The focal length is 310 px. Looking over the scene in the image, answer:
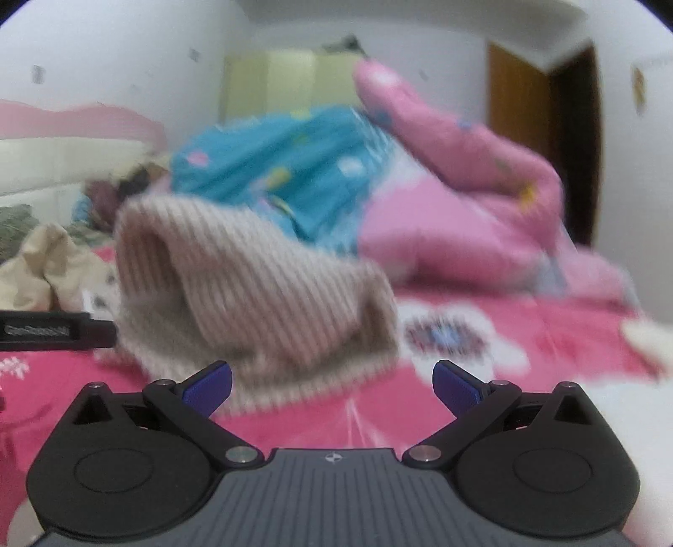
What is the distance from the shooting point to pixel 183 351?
27.8 centimetres

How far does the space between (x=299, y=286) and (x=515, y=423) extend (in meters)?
0.207

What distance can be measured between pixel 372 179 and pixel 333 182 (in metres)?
0.088

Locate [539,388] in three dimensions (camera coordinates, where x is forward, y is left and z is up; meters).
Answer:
(0.299, -0.236, -0.114)

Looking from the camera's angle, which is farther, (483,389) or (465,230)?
(465,230)

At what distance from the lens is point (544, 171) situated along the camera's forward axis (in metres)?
0.616

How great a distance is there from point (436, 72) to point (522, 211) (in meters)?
1.910

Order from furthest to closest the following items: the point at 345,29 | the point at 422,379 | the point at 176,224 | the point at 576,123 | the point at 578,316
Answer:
1. the point at 345,29
2. the point at 576,123
3. the point at 578,316
4. the point at 422,379
5. the point at 176,224

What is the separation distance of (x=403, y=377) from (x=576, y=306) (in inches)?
20.09

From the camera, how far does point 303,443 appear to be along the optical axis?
232mm

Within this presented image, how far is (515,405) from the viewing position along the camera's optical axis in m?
0.078

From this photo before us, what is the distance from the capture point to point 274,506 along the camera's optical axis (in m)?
0.044

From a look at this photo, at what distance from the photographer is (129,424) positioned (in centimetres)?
6.1

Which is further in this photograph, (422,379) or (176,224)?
(422,379)

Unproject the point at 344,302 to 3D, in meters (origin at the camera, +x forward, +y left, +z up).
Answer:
(0.287, -0.006, -0.010)

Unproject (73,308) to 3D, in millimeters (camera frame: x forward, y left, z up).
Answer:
(379, 435, -28)

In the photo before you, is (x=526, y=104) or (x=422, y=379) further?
(x=526, y=104)

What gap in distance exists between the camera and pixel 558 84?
61.35 inches

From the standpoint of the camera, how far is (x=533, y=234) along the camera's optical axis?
0.640m

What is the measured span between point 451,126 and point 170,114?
5.052 feet

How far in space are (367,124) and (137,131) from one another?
114.9 cm

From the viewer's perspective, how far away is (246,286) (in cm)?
24.7

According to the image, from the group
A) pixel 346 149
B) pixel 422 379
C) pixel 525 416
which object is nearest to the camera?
pixel 525 416
